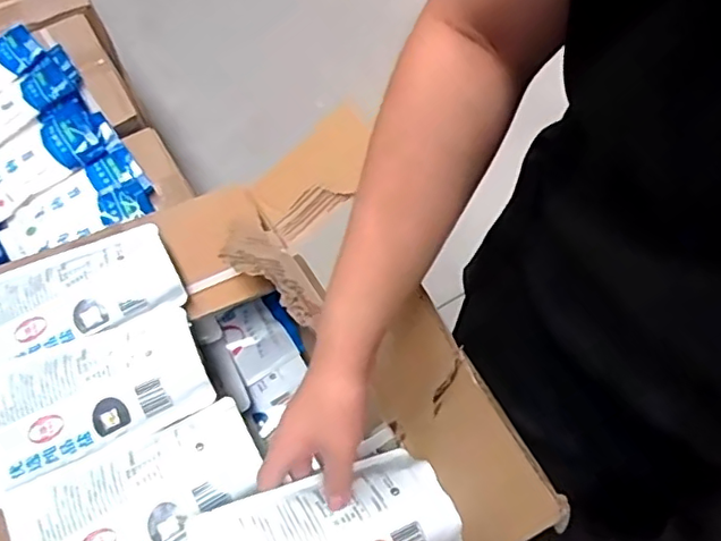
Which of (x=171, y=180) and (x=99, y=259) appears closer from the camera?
(x=99, y=259)

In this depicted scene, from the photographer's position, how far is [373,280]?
43.6cm

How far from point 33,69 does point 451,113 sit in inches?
33.61

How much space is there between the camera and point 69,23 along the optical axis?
111.1cm

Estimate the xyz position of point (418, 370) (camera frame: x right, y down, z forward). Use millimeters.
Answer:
(47, 81, 523)

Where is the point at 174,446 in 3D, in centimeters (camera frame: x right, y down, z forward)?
(-15.8, 14.8, 53.8)

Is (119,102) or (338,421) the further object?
(119,102)

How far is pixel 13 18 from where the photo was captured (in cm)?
113.7

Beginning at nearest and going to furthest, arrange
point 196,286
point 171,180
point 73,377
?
point 73,377, point 196,286, point 171,180

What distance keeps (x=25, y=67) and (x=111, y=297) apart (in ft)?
2.023

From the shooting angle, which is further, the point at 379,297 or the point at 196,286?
the point at 196,286

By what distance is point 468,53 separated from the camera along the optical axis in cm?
38.9

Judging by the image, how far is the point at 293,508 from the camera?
51.1cm

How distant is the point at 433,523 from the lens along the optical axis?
0.518 meters

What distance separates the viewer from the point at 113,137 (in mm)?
948

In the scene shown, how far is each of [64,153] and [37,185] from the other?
0.191 feet

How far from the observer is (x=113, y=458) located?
1.782ft

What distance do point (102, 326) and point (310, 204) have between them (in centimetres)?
24.5

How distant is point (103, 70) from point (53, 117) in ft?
0.436

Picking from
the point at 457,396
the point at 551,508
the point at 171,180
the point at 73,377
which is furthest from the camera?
the point at 171,180

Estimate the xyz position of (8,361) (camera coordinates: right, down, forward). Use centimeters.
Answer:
(-31.8, 8.2, 56.9)

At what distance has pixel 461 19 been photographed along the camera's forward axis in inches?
14.92

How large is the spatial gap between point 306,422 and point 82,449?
208mm
